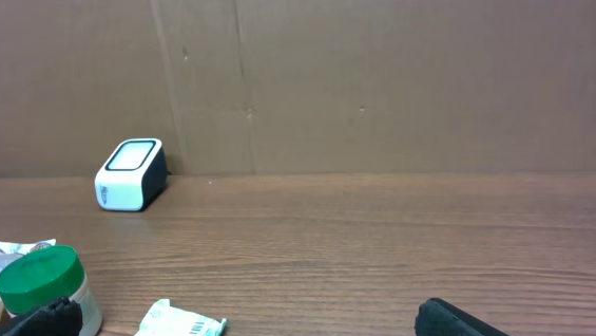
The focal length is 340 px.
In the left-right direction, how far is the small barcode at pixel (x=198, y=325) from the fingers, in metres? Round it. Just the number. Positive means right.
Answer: -0.05
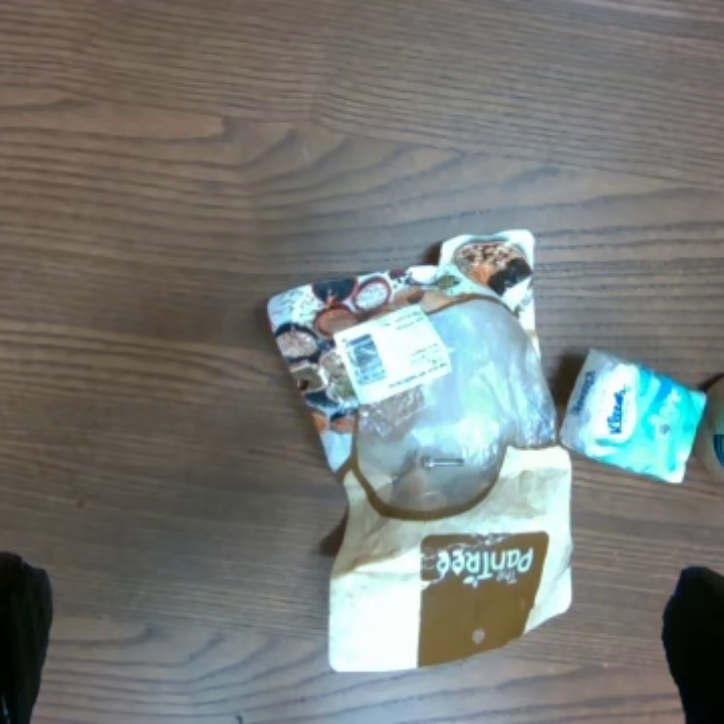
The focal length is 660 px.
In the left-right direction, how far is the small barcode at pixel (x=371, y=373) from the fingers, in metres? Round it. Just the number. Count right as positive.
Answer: 0.01
